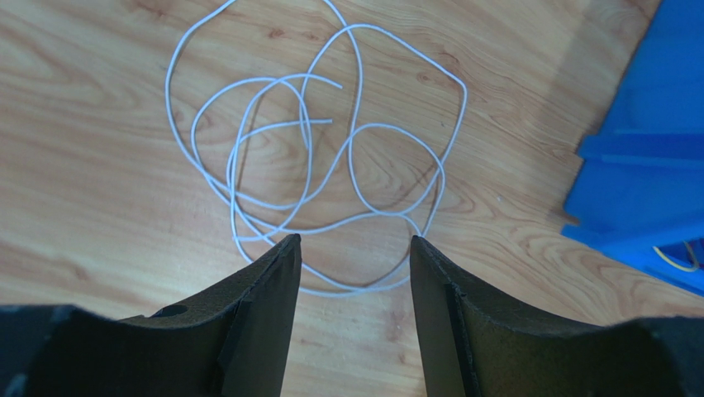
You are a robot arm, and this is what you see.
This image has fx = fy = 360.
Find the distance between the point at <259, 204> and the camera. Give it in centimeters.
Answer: 22.9 centimeters
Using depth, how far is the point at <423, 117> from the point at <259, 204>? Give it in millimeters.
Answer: 122 millimeters
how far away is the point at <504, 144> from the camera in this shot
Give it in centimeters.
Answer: 25.1 centimeters
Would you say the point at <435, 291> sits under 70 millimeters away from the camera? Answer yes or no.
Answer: no
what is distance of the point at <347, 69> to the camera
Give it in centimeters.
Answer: 22.4 centimeters
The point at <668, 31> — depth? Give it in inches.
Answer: 9.1 inches
